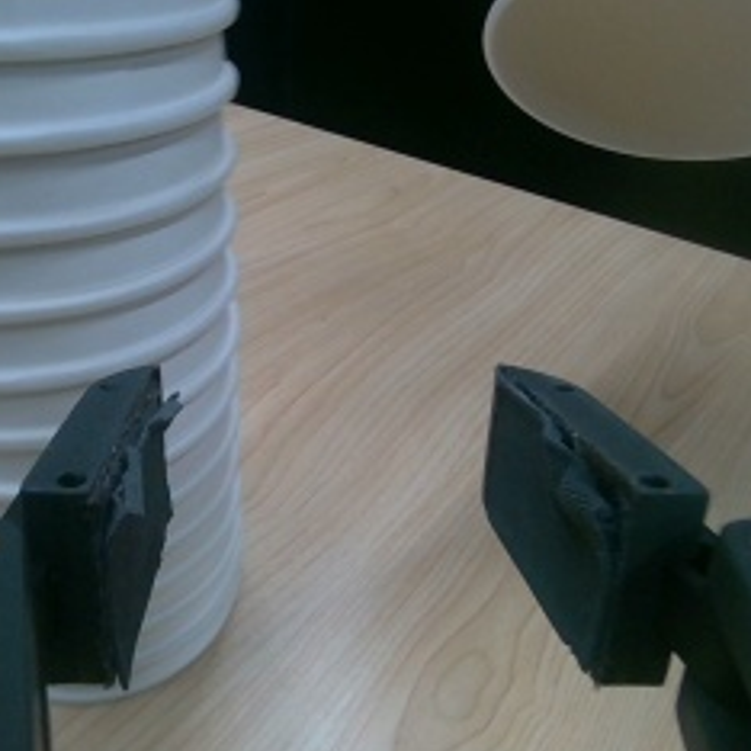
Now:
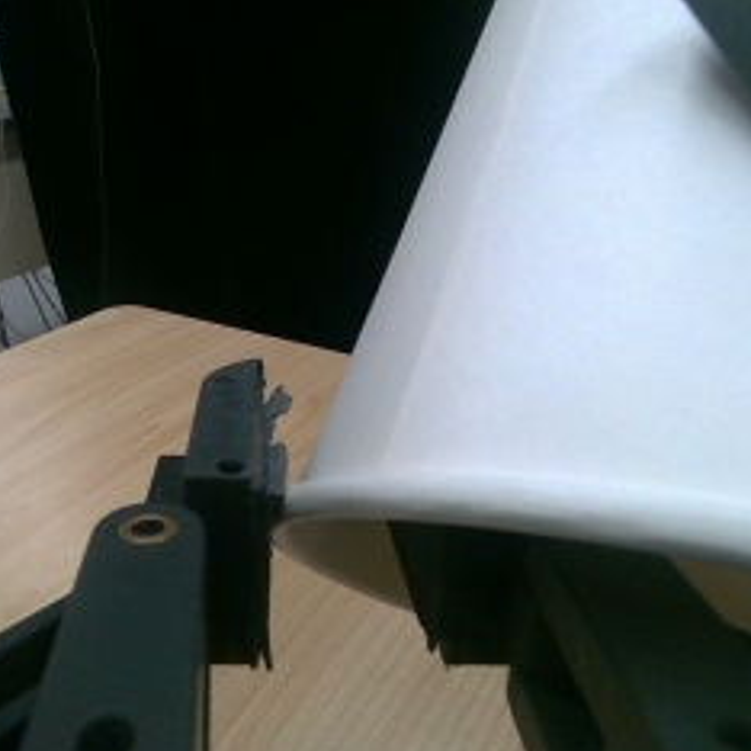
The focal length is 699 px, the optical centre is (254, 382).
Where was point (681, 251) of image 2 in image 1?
out of view
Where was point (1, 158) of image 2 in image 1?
out of view
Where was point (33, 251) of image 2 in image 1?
hidden
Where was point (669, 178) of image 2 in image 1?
out of view
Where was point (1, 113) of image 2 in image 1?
out of view
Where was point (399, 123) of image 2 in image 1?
out of view
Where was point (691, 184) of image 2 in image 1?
out of view
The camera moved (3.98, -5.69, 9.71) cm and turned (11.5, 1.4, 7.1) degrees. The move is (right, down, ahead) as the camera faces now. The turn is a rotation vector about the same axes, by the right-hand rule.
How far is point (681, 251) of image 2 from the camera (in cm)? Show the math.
In image 1: out of view, so can't triangulate
Depth ≈ 6.0 cm
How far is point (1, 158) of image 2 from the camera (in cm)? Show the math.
In image 1: out of view, so can't triangulate
Depth ≈ 156.5 cm
